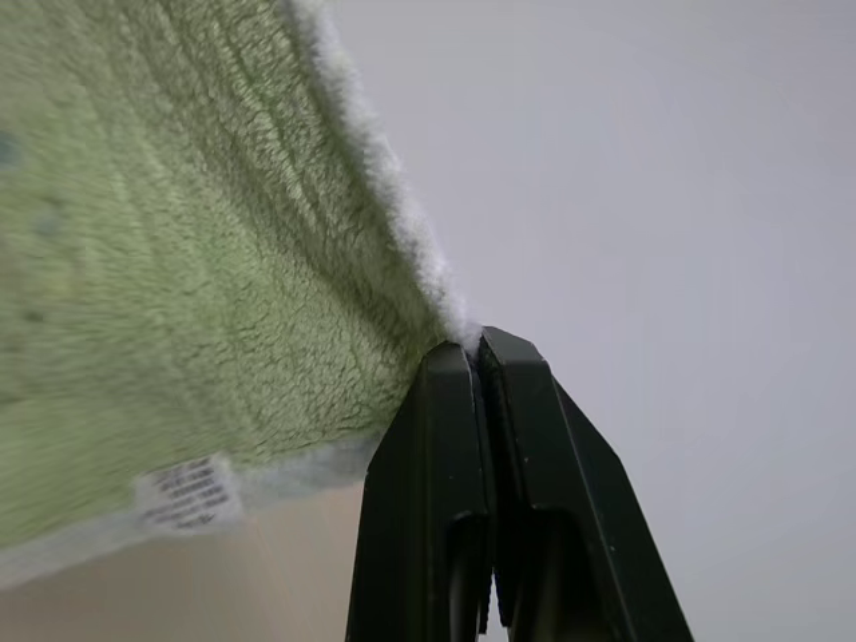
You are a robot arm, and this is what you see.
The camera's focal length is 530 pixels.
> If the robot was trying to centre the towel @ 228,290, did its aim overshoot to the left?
no
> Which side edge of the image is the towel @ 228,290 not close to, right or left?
right
